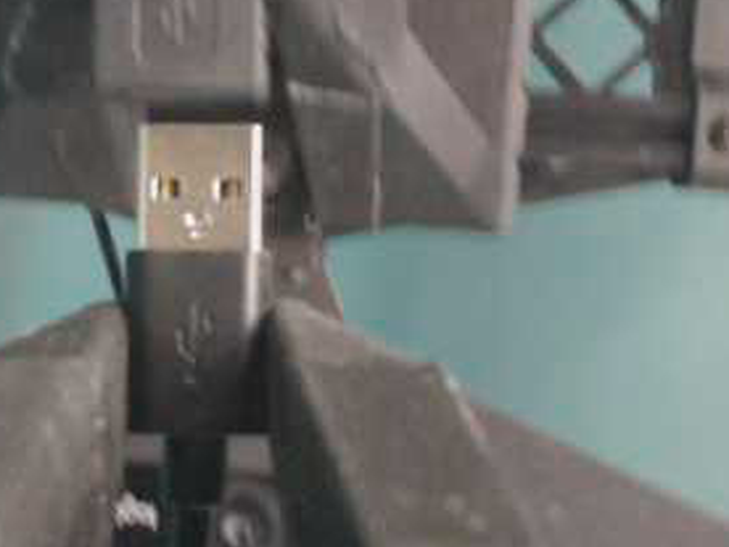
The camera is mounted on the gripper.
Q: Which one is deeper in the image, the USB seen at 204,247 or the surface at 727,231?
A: The surface at 727,231 lies farther out.
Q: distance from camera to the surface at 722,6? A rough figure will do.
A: 0.31 meters from the camera.
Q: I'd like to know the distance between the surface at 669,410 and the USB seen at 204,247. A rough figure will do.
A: They're about 0.52 meters apart.
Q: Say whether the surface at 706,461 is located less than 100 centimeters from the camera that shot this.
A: Yes.
